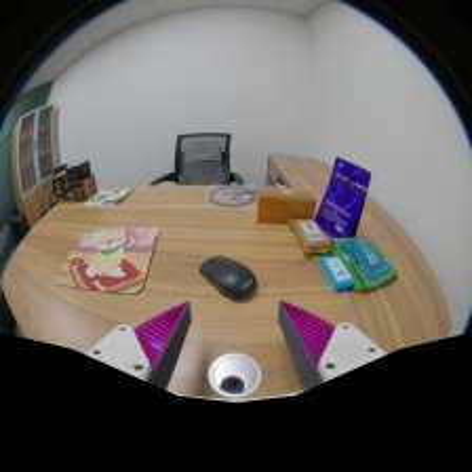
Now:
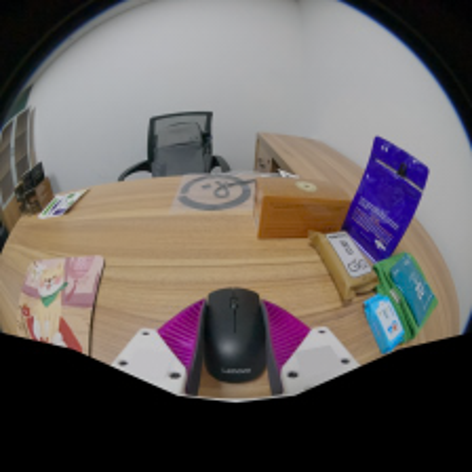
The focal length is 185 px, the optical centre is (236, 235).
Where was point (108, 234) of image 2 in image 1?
[160, 216]
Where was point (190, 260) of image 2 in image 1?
[216, 230]
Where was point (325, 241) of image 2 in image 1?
[296, 223]
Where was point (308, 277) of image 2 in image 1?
[285, 242]
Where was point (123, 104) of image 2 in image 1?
[150, 119]
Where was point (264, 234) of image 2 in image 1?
[260, 220]
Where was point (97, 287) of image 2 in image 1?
[156, 241]
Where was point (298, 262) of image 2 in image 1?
[279, 235]
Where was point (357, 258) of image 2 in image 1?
[315, 232]
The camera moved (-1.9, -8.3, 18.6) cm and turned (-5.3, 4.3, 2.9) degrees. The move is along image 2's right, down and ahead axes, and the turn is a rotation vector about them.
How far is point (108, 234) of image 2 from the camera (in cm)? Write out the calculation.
In image 1: (160, 216)
Lens distortion: too large to triangulate
Depth by eye: about 27.8 cm
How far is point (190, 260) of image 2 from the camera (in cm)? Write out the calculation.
In image 1: (216, 230)
Lens distortion: small
Without the rotation = (216, 230) rotated by (5.3, -4.3, -2.9) degrees = (201, 214)
Parallax in y = 214 - 260 = -46 px
Pixels from centre = 214 - 235 = -21 px
Depth = (focal length * move down - pixels from centre * move ahead) / parallax = (185 * (-8.3) - (-21) * 18.6) / (-46) = (-1535.5 - (-390.6)) / (-46) = -1144.9 / (-46) = 24.9 cm
